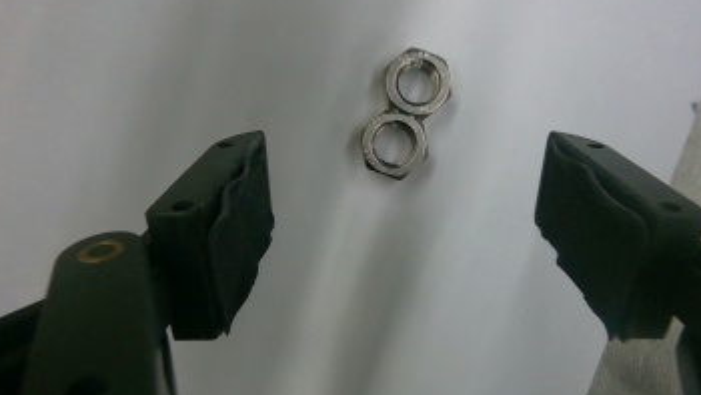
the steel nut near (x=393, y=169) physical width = 2.0 cm
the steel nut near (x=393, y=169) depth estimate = 14.2 cm
